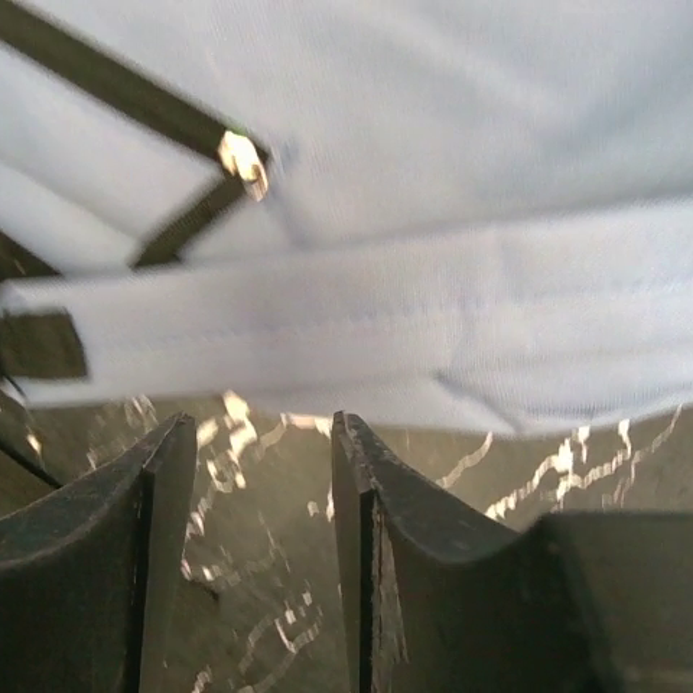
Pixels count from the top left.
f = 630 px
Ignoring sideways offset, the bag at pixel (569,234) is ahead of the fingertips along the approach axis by 0.057 meters.
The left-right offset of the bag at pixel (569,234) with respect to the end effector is 0.087 meters to the right.
